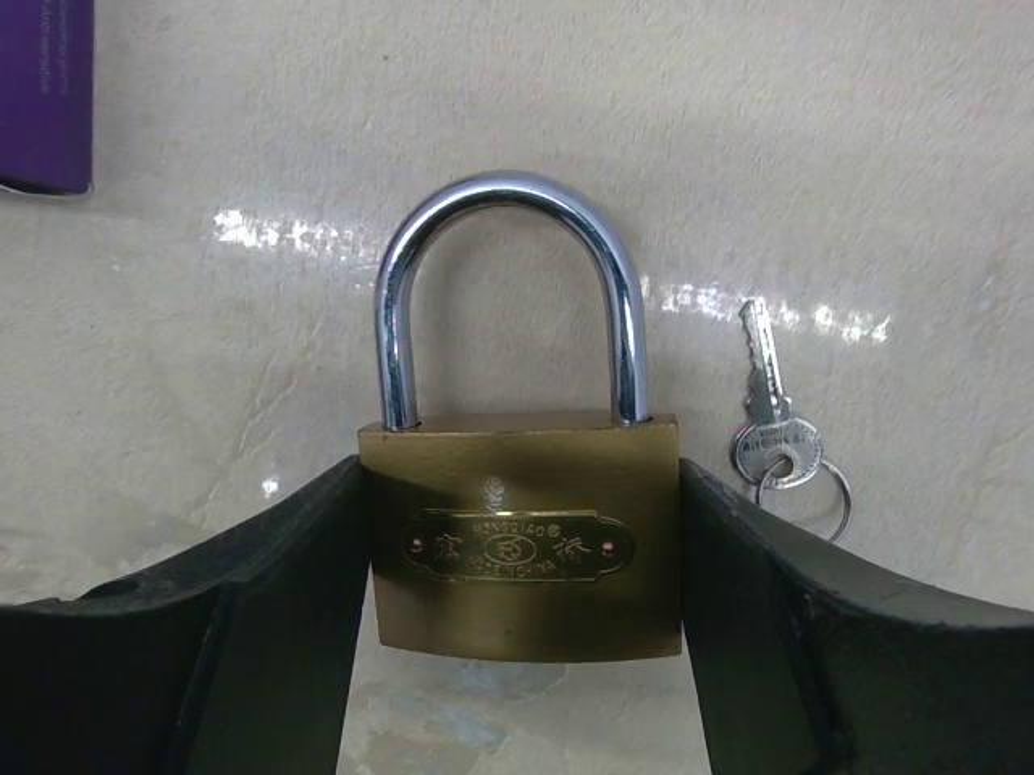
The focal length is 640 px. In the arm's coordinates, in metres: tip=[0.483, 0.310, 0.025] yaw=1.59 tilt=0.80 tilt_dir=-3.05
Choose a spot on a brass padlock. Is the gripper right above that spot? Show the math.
Brass padlock: pixel (525, 544)
Spot straight below the gripper: (523, 473)
Gap right in the picture ≈ 0.002 m
Gap up in the picture ≈ -0.010 m
Picture right, in the arm's axes = (cos(yaw), sin(yaw)) = (cos(1.59), sin(1.59)) = (-0.019, 1.000)
Picture up, in the arm's axes = (-sin(yaw), cos(yaw)) = (-1.000, -0.019)
Move = gap right · picture right + gap up · picture up = 0.002 · (-0.019, 1.000) + (-0.010) · (-1.000, -0.019) = (0.010, 0.002) m
Target = tip + move = (0.483, 0.310) + (0.010, 0.002) = (0.493, 0.312) m
Distance to move = √(0.010² + 0.002²) = 0.010 m
Lined up (within 0.02 m)? 0.010 < 0.02, so yes
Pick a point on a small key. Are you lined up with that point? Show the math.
Small key: pixel (777, 436)
Spot straight below the gripper: (523, 473)
Gap right in the picture ≈ 0.059 m
Gap up in the picture ≈ 0.009 m
Picture right, in the arm's axes = (cos(yaw), sin(yaw)) = (cos(1.59), sin(1.59)) = (-0.019, 1.000)
Picture up, in the arm's axes = (-sin(yaw), cos(yaw)) = (-1.000, -0.019)
Move = gap right · picture right + gap up · picture up = 0.059 · (-0.019, 1.000) + 0.009 · (-1.000, -0.019) = (-0.010, 0.059) m
Target = tip + move = (0.483, 0.310) + (-0.010, 0.059) = (0.473, 0.369) m
Distance to move = √((-0.010)² + 0.059²) = 0.060 m
Lined up (within 0.02 m)? 0.060 ≥ 0.02, so no
